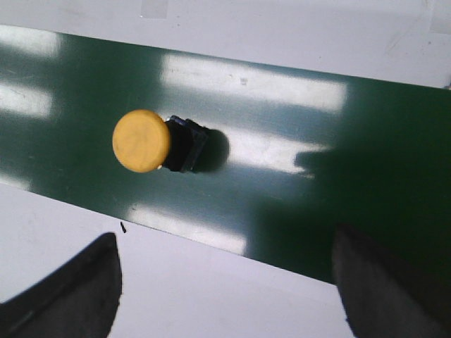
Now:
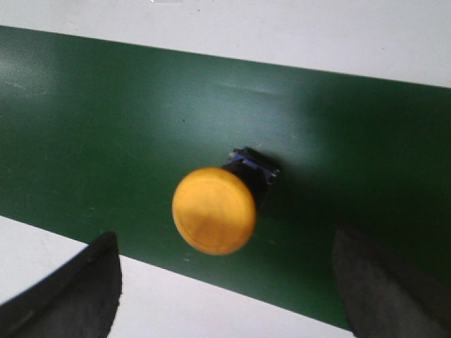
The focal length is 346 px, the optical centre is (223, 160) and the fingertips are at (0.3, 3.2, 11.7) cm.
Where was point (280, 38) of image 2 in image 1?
[241, 47]
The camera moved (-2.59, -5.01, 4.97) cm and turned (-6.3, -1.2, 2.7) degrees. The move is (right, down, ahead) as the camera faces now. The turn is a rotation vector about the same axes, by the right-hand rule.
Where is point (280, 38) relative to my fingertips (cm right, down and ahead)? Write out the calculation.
Match in image 1: (241, 47)
Lens distortion: small
With the camera's turn undone = (241, 47) rotated by (6.3, 1.2, -2.7) degrees = (243, 2)
Shift in x = 243 - 280 = -37 px
Pixels from centre = 243 - 223 = 20 px
Depth = (focal length · move right - pixels from centre · move ahead) / shift = (346 · (-2.59) - 20 · 4.97) / (-37) = (-896.14 - 99.4) / (-37) = -995.54 / (-37) = 26.9 cm
Right of the camera = (x - centre x) · depth / focal length = (280 - 223) · 26.9 / 346 = 4.4 cm
Down from the camera = (y - centre y) · depth / focal length = (38 - 160) · 26.9 / 346 = -9.5 cm
From the fingertips = (right, down, depth) - fingertips = (4.4, -9.5, 26.9) - (0.3, 3.2, 11.7) = (4.1, -12.7, 15.2) cm
Between the fingers? no
